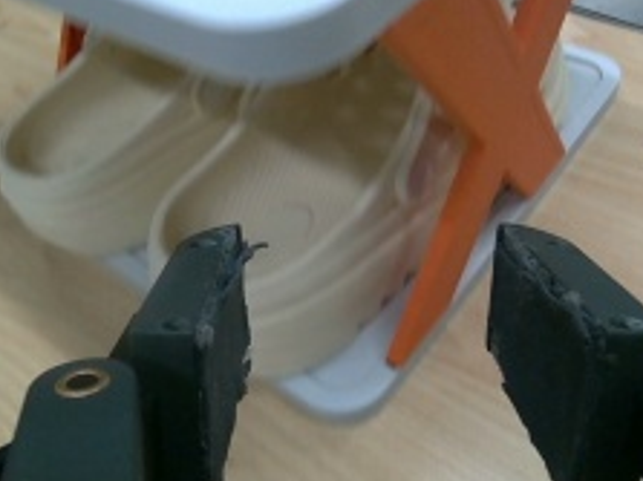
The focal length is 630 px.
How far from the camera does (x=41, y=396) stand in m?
0.065

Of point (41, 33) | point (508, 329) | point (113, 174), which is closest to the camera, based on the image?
point (508, 329)

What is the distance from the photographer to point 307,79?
0.944 feet

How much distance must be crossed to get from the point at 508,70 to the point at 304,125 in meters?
0.112

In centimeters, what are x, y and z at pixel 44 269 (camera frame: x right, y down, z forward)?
(-14.1, 1.5, 31.8)

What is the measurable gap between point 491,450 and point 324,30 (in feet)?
0.575

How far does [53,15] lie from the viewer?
49.2 centimetres

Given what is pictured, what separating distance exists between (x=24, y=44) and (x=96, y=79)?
19.3 centimetres

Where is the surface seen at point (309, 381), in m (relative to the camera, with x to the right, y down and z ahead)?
(-0.005, 0.055, 0.245)

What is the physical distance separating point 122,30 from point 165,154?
15.3 centimetres

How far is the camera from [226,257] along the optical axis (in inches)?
3.61

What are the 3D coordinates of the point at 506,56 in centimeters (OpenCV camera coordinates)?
(5.7, -5.7, 19.5)

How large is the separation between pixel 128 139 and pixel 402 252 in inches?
5.03

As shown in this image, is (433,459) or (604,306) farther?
(433,459)

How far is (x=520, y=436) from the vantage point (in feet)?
0.764

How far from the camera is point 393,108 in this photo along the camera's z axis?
29.4 centimetres

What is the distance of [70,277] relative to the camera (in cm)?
31.2

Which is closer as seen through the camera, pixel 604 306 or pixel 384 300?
pixel 604 306

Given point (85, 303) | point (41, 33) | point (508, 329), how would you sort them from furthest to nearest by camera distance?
point (41, 33), point (85, 303), point (508, 329)

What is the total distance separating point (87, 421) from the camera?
0.062 metres

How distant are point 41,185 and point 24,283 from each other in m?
0.071

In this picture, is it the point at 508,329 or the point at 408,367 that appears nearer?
the point at 508,329

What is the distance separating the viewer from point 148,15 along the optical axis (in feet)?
0.414
